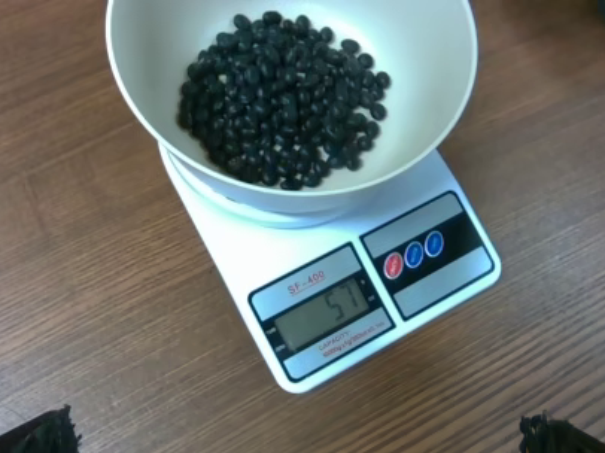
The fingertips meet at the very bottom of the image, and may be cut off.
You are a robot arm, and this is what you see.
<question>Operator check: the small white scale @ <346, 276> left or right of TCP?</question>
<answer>right</answer>
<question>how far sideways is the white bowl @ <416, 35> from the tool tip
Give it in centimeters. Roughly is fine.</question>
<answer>6 cm right</answer>
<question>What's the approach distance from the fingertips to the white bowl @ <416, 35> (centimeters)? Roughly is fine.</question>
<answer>22 cm</answer>
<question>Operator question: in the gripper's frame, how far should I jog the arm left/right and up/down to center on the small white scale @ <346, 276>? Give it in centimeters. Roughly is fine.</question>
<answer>2 cm right, 5 cm down</answer>
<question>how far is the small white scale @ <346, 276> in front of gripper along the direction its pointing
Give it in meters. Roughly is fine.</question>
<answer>0.18 m</answer>
